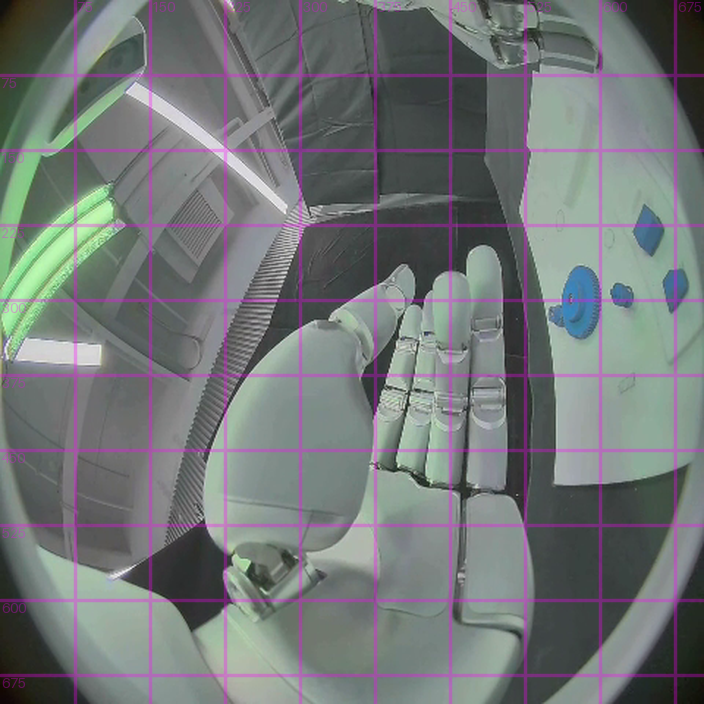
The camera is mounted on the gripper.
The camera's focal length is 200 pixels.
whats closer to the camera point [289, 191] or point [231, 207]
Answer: point [231, 207]
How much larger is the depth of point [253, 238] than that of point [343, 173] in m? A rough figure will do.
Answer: ~0.5 m
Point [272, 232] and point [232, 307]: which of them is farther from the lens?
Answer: point [272, 232]
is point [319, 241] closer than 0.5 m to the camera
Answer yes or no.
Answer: no
